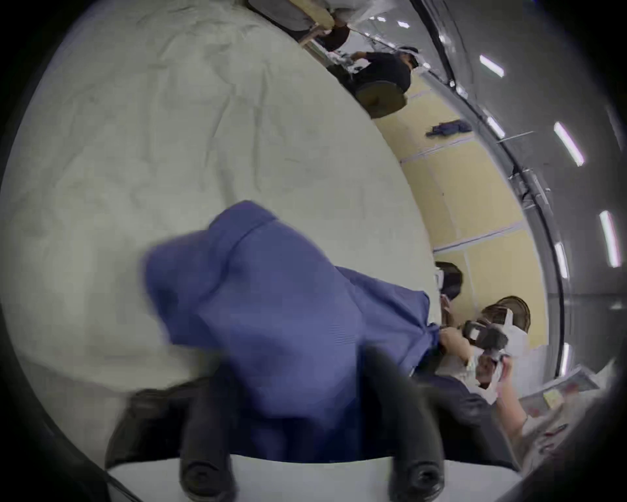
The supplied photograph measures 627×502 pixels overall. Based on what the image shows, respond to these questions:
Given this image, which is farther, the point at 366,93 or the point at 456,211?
the point at 456,211

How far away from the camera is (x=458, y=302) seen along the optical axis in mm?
1157

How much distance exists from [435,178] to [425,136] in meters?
0.56

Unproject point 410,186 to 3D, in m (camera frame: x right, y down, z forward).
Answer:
(0.938, -0.630, 1.570)

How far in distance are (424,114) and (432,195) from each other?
3.685 ft

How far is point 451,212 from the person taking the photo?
50.98 inches

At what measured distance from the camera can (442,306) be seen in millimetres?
916

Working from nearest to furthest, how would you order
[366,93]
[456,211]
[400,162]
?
[366,93], [456,211], [400,162]

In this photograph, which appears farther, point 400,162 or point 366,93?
point 400,162

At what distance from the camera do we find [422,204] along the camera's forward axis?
1476mm

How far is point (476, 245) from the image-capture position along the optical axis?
1.12 m

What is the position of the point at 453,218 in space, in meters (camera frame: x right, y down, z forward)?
(1.198, -0.287, 1.281)

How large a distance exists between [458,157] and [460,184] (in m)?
0.31

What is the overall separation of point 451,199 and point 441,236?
35.3cm

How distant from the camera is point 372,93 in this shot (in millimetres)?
1026

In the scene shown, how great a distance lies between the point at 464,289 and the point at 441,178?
100.4 cm

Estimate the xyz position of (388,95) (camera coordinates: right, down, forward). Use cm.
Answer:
(57.1, -120.2, 101.4)

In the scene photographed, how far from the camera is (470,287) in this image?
1.11m

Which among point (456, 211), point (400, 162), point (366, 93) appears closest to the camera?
point (366, 93)

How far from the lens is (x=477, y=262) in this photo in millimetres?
1107

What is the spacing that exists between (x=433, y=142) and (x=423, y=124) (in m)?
0.31

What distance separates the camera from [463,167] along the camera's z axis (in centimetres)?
124.0
